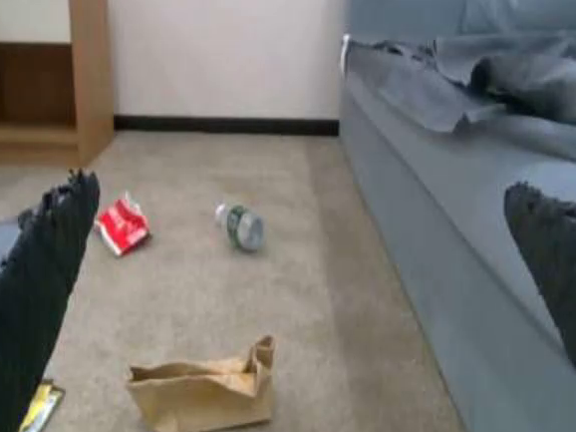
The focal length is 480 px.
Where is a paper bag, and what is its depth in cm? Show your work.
Location: (206, 391)
Opposite edges: (137, 408), (273, 377)
Size in pixels = √((273 − 137)² + (408 − 377)²) = 139 px
Real size ≈ 17.0 cm
Distance = focal length × real size ÷ size in pixels = 480 × 17.0 ÷ 139 = 58.7 cm
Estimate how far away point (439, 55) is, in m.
0.73
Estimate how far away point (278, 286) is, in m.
0.91
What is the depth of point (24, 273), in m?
0.08
